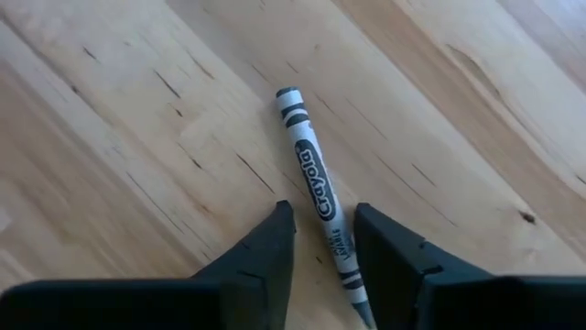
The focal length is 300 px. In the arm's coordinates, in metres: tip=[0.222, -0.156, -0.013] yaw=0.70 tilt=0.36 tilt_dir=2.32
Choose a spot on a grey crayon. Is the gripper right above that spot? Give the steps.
Grey crayon: pixel (316, 193)
Going straight down, the gripper lands at: (327, 216)
Gap right in the image ≈ -0.005 m
Gap up in the image ≈ 0.008 m
Image right, in the arm's axes = (cos(yaw), sin(yaw)) = (cos(0.70), sin(0.70)) = (0.765, 0.644)
Image up, in the arm's axes = (-sin(yaw), cos(yaw)) = (-0.644, 0.765)
Move = gap right × image right + gap up × image up = -0.005 × (0.765, 0.644) + 0.008 × (-0.644, 0.765) = (-0.009, 0.003) m
Target = tip + move = (0.222, -0.156) + (-0.009, 0.003) = (0.213, -0.153) m
Distance to move = √((-0.009)² + 0.003²) = 0.009 m
Lined up (within 0.02 m)? 0.009 < 0.02, so yes
